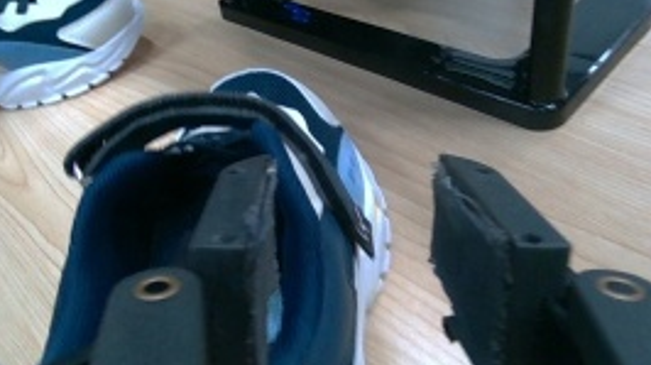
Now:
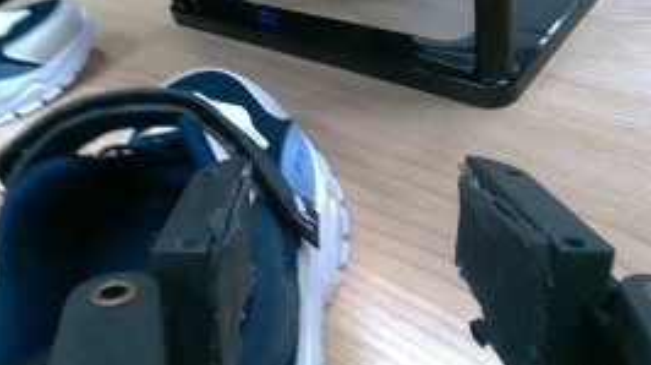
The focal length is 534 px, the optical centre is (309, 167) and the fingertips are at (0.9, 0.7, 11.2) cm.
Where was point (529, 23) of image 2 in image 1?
[580, 48]
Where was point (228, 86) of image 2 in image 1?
[284, 90]
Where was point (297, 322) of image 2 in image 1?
[354, 329]
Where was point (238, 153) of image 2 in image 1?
[309, 161]
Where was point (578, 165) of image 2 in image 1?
[625, 196]
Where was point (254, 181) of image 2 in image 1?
[321, 190]
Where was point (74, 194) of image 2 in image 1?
[143, 188]
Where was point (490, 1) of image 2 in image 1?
[549, 26]
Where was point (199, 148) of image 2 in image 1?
[276, 154]
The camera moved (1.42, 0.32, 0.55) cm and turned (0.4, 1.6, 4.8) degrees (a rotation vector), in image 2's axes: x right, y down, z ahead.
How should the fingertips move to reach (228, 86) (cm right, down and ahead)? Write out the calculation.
Match in image 1: (284, 90)
Lens distortion: small
With the camera's turn undone = (284, 90) rotated by (-0.4, -1.6, -4.8) degrees = (263, 97)
Disparity in x = 263 - 228 = 35 px
Pixels from centre = 263 - 309 = -46 px
Depth = (focal length · move right - pixels from centre · move ahead) / disparity = (534 · 1.42 - (-46) · 0.55) / 35 = (758.28 - (-25.3)) / 35 = 783.58 / 35 = 22.4 cm
Right of the camera = (x - centre x) · depth / focal length = (228 - 309) · 22.4 / 534 = -3.4 cm
Down from the camera = (y - centre y) · depth / focal length = (86 - 167) · 22.4 / 534 = -3.4 cm
From the fingertips = (right, down, depth) - fingertips = (-3.4, -3.4, 22.4) - (0.9, 0.7, 11.2) = (-4.3, -4.1, 11.2) cm
Would the fingertips close on that exact spot? no
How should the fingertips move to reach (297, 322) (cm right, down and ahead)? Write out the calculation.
Match in image 1: (354, 329)
Lens distortion: small
With the camera's turn undone = (354, 329) rotated by (-0.4, -1.6, -4.8) degrees = (353, 329)
Disparity in x = 353 - 297 = 56 px
Pixels from centre = 353 - 309 = 44 px
Depth = (focal length · move right - pixels from centre · move ahead) / disparity = (534 · 1.42 - 44 · 0.55) / 56 = (758.28 - 24.2) / 56 = 734.08 / 56 = 13.1 cm
Right of the camera = (x - centre x) · depth / focal length = (297 - 309) · 13.1 / 534 = -0.3 cm
Down from the camera = (y - centre y) · depth / focal length = (322 - 167) · 13.1 / 534 = 3.8 cm
From the fingertips = (right, down, depth) - fingertips = (-0.3, 3.8, 13.1) - (0.9, 0.7, 11.2) = (-1.2, 3.1, 1.9) cm
Would the fingertips close on that exact spot? no
